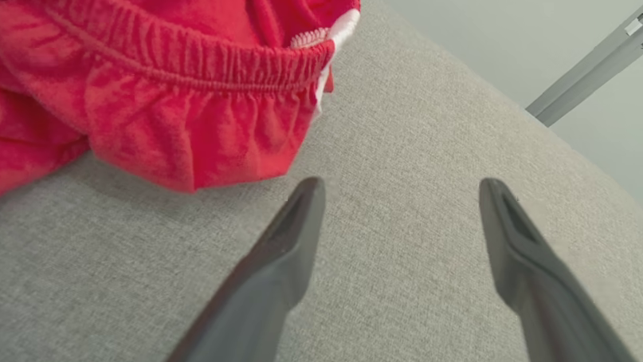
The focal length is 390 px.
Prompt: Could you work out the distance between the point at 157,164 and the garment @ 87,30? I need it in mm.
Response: It's about 43 millimetres.

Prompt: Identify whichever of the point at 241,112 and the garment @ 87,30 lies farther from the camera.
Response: The more distant is the point at 241,112.

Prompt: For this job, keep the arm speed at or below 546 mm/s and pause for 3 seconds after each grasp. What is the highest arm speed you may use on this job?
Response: The highest arm speed I may use is 546 mm/s.

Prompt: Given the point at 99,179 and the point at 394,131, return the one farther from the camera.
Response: Looks like the point at 394,131.

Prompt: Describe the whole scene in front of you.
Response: A crumpled red piece of clothing with a gathered elastic band and a bit of white trim sits at the upper left on grey woven fabric. My two dark grey gripper fingers reach in from the bottom, open and with nothing between them. At the upper right there is a pale background with a grey metal-looking bar.

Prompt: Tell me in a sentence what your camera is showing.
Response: A red garment with a gathered elastic band lies on a grey fabric surface in front of my two gripper fingers.

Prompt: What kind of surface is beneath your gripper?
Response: A grey woven fabric surface

